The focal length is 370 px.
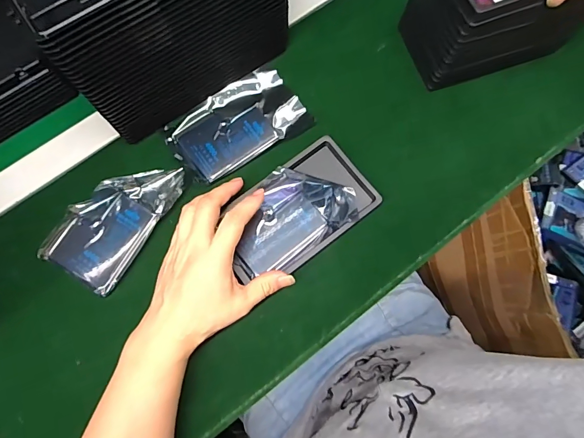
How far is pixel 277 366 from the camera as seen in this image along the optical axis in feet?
1.136

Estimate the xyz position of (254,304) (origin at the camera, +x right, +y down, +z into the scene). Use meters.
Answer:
(-0.033, 0.075, 0.325)

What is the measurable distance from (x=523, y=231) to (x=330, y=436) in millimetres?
354

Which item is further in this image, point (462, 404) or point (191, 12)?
point (191, 12)

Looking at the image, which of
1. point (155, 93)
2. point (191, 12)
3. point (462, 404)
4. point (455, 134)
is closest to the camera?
point (462, 404)

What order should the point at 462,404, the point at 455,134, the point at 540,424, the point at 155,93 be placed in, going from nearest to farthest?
the point at 540,424
the point at 462,404
the point at 155,93
the point at 455,134

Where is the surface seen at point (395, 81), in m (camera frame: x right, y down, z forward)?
(0.116, -0.155, 0.414)

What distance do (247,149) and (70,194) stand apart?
0.624 feet

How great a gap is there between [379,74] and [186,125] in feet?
0.733

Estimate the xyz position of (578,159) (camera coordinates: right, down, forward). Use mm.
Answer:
(521, -108, 672)

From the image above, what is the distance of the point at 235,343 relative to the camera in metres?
0.347

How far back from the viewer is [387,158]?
1.274ft

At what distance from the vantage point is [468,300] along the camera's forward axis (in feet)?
1.982

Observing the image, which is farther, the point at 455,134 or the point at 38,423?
the point at 455,134

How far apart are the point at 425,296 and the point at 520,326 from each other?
135 mm

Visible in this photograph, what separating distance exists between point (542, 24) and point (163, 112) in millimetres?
395

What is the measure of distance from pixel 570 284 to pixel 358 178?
49.8 cm

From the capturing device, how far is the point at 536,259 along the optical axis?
0.453m

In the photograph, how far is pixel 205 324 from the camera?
1.015ft

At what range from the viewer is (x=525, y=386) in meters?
0.248

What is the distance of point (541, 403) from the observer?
230 mm

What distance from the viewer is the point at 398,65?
420 mm

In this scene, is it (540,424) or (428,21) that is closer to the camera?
(540,424)
